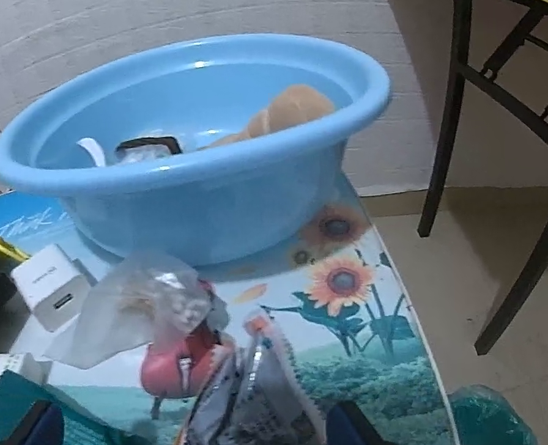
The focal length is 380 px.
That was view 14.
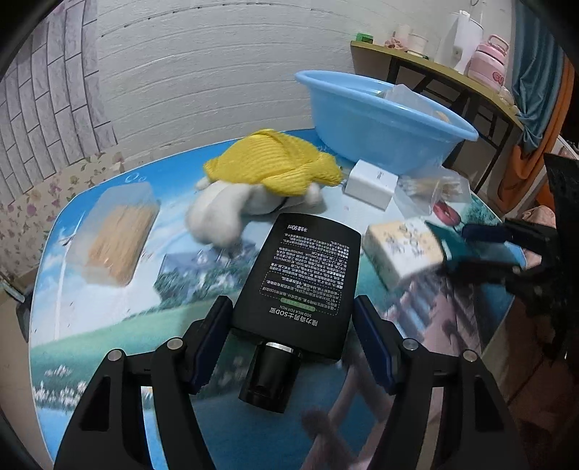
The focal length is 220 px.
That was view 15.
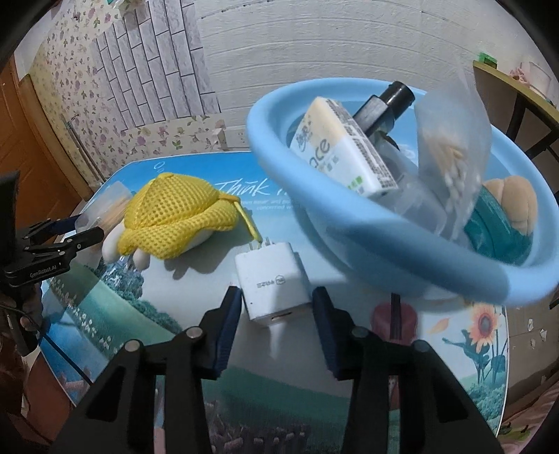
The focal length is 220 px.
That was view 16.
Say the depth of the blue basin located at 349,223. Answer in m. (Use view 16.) ~0.057m
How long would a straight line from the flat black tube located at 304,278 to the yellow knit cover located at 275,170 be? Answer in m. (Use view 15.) ~0.068m
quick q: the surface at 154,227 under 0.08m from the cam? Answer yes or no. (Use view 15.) No
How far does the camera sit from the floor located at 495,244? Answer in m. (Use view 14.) ~1.006m
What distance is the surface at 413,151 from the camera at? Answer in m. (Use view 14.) ~0.970m
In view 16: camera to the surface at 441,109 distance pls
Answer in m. ~0.063m
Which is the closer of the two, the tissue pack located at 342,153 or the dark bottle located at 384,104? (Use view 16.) The tissue pack
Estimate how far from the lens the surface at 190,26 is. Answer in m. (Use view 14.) ~0.689m
